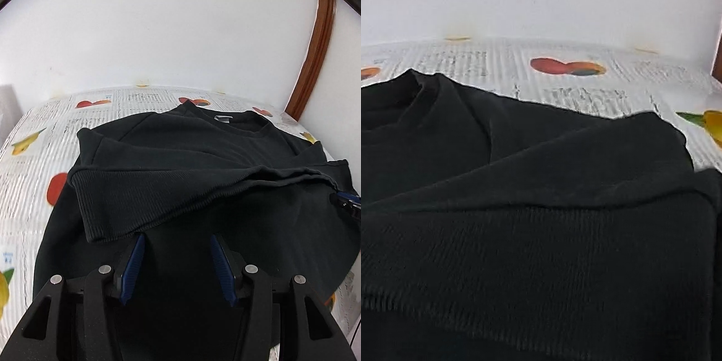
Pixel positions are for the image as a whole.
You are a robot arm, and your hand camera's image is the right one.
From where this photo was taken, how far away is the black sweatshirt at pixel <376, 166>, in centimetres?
21.3 cm or so.
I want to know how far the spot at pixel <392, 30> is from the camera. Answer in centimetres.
Looks like 41.5 cm.
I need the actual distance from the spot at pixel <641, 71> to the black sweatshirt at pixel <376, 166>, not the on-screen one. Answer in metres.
That's roughly 0.318 m.
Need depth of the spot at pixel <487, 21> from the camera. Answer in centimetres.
43.0 cm from the camera.
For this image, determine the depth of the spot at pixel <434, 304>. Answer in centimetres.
Estimated at 12.0 cm.
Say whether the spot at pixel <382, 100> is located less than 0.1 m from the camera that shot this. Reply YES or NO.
NO
